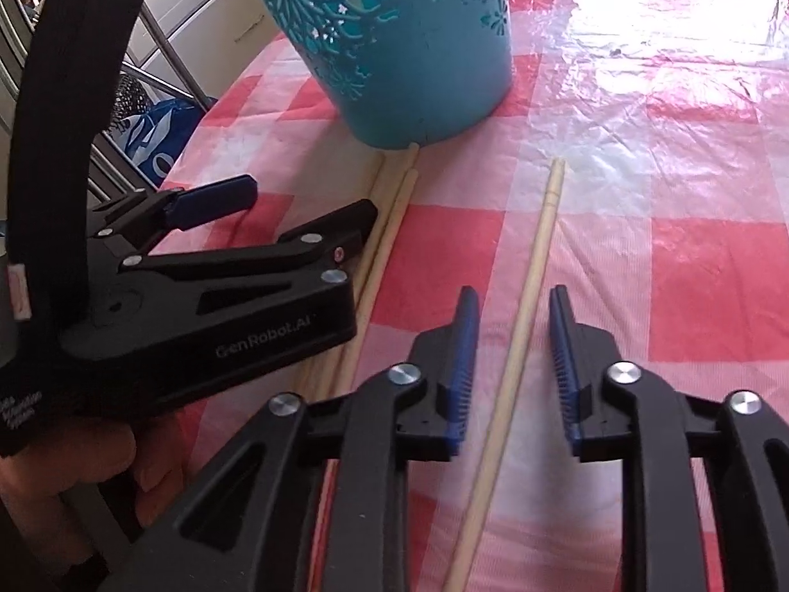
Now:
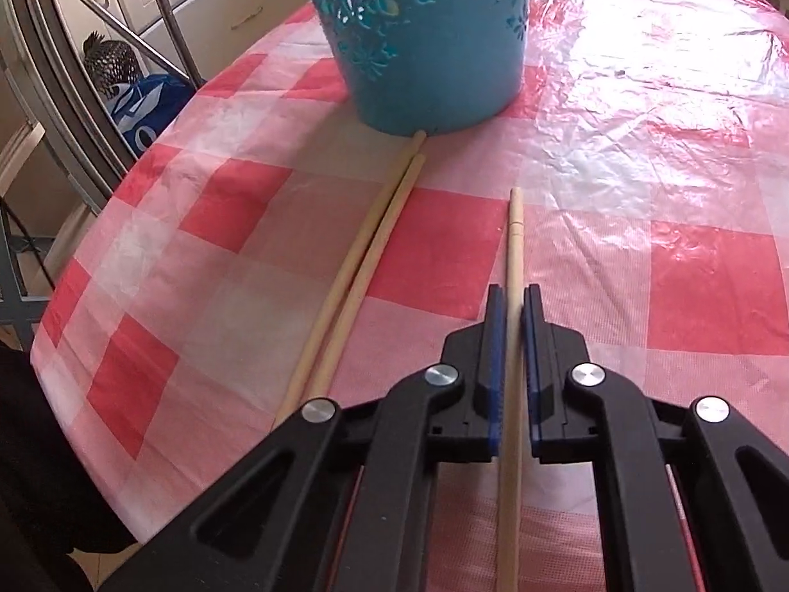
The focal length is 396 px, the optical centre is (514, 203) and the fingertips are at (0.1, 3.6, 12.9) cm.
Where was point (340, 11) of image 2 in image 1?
[307, 39]
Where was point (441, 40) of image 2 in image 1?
[413, 53]
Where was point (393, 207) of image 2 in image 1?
[390, 228]
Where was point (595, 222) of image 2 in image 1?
[592, 225]
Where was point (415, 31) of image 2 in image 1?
[385, 48]
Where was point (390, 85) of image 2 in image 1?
[373, 102]
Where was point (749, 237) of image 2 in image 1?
[759, 227]
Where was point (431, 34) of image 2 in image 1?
[402, 48]
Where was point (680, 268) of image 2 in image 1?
[683, 270]
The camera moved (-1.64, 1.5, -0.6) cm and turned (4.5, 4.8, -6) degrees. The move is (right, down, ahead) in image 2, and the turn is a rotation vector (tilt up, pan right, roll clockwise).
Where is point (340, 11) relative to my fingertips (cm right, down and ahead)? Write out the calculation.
Same point in image 1: (307, 39)
Lens distortion: too large to triangulate
Estimated depth ≈ 14.3 cm
Right of the camera ≈ -7.5 cm
Down from the camera ≈ -8.2 cm
From the fingertips = (right, down, depth) - fingertips = (-7.5, -8.2, 14.3) - (0.1, 3.6, 12.9) = (-7.6, -11.8, 1.4) cm
Between the fingers? no
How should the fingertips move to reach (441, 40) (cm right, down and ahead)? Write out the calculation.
Same point in image 1: (413, 53)
Lens distortion: small
With the camera's turn undone = (413, 53) rotated by (-4.5, -4.8, 6) degrees = (395, 73)
Disparity in x = 395 - 441 = -46 px
Pixels from centre = 395 - 514 = -119 px
Depth = (focal length · move right - pixels from centre · move ahead) / disparity = (396 · (-1.64) - (-119) · (-0.6)) / (-46) = (-649.44 - 71.4) / (-46) = -720.84 / (-46) = 15.7 cm
Right of the camera ≈ -3.1 cm
Down from the camera ≈ -6.9 cm
From the fingertips = (right, down, depth) - fingertips = (-3.1, -6.9, 15.7) - (0.1, 3.6, 12.9) = (-3.2, -10.5, 2.8) cm
Between the fingers? no
